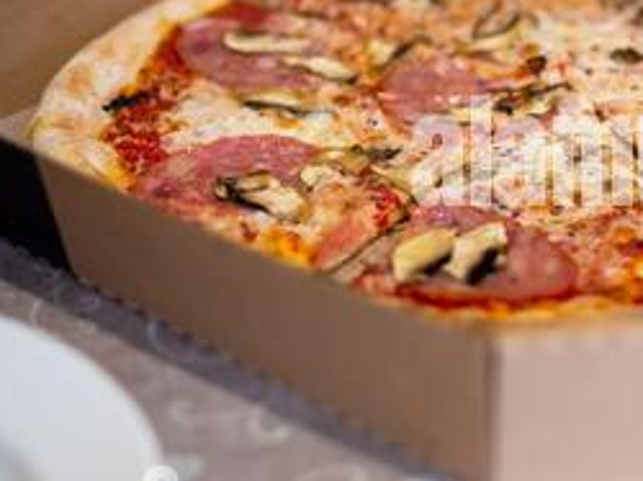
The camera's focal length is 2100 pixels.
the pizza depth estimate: 667 mm.
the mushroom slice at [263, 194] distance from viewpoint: 614 mm.
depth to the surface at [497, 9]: 729 mm.
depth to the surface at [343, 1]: 734 mm.
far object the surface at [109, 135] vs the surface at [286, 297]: The surface at [109, 135].
